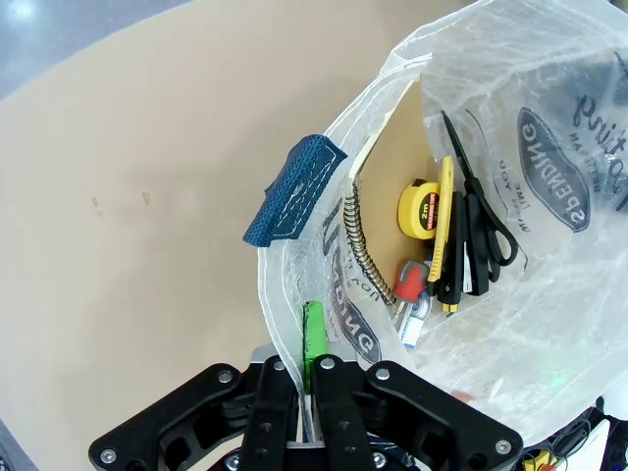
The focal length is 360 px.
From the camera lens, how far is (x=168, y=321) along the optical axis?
353 mm

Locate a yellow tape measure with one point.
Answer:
(421,208)

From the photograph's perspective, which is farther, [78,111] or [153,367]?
[153,367]

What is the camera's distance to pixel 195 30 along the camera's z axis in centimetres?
31.9

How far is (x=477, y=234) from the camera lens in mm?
346

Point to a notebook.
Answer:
[392, 158]

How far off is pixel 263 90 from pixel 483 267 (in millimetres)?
295

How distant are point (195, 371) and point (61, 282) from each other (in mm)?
184

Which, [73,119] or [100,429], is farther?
[100,429]

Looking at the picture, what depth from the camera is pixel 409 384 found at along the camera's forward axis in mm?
98

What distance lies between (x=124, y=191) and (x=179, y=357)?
18.8 centimetres

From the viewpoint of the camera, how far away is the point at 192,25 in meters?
0.317

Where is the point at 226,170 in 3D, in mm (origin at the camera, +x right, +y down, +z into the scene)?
(-88, -71, 346)

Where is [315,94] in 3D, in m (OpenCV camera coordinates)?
(0.002, -0.153, 0.352)

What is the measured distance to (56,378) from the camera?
1.091 ft

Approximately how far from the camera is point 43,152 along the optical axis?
0.995 ft

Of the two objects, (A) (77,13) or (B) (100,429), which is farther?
(B) (100,429)

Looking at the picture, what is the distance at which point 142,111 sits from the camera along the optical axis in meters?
0.321

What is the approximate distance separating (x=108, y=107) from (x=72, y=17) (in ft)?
0.462
